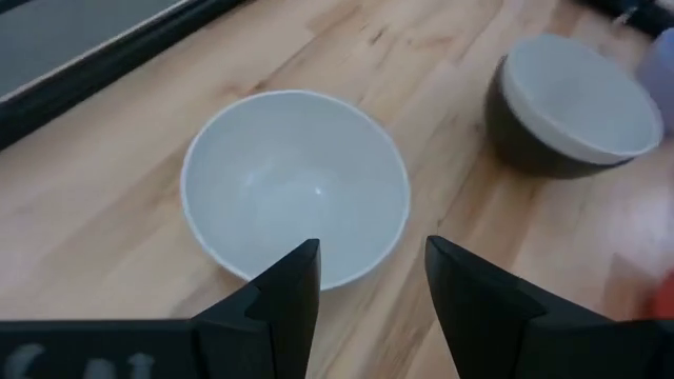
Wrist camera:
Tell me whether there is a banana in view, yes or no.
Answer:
No, there isn't.
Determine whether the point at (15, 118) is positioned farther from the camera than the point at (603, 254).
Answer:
no
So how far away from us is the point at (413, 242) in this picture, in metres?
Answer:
roughly 0.304 metres
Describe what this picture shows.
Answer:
A black two-fingered gripper is held over a light wood-look surface with an empty white bowl, another bowl that is dark outside and white inside, and a few partly visible objects at the edges.
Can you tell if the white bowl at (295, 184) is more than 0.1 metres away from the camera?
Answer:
yes
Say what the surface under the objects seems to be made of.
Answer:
It seems to be made of wood, or something with a wood-grain look.
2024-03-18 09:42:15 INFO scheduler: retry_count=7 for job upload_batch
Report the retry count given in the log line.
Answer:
7 retries
